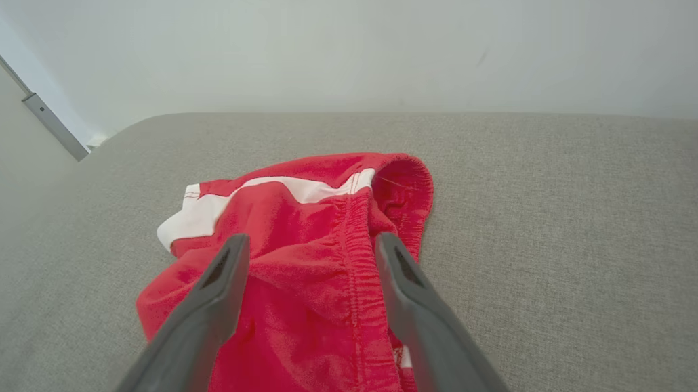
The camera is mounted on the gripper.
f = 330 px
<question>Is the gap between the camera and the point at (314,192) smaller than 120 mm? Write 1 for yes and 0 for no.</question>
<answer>0</answer>
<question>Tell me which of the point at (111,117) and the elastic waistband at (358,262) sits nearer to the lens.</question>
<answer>elastic waistband at (358,262)</answer>
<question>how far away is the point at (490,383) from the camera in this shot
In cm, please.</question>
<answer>6</answer>
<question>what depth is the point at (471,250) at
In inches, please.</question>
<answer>9</answer>
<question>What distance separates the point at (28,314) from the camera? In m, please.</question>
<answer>0.27</answer>
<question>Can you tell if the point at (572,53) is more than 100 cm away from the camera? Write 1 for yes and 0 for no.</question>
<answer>0</answer>
